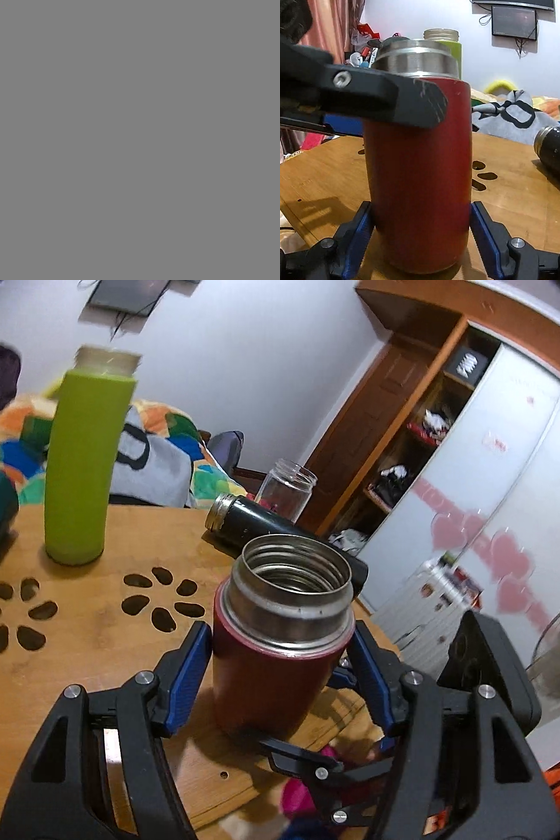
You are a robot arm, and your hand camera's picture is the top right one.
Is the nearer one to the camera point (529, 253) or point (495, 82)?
point (529, 253)

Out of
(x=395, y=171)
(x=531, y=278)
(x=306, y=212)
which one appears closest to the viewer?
(x=531, y=278)

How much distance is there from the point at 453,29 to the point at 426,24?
29.5 cm

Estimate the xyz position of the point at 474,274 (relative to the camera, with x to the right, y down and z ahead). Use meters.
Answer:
(0.038, 0.090, 0.102)

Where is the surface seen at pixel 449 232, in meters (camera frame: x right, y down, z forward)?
(0.015, 0.048, 0.090)

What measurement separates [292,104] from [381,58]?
0.051 m

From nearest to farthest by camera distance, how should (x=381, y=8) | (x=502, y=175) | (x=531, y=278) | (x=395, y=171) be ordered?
(x=531, y=278) → (x=395, y=171) → (x=502, y=175) → (x=381, y=8)

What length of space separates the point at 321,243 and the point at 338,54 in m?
2.185

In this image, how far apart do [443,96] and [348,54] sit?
2.258m

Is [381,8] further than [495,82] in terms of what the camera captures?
Yes

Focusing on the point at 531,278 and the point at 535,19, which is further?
the point at 535,19

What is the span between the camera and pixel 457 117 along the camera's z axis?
8.5 cm

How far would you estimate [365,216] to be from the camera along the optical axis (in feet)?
0.311

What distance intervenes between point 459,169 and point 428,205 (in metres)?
0.022

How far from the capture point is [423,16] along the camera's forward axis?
1.705 metres

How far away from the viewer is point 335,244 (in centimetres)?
6.9

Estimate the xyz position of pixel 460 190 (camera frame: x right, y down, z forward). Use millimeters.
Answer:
(20, 24, 90)

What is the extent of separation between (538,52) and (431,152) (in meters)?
1.775

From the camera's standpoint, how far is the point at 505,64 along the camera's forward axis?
1.517 metres

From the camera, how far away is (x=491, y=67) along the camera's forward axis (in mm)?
1603

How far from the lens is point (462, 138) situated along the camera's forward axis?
0.289 ft

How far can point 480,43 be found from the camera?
5.105 feet

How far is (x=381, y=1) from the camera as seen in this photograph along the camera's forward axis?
183.6 cm
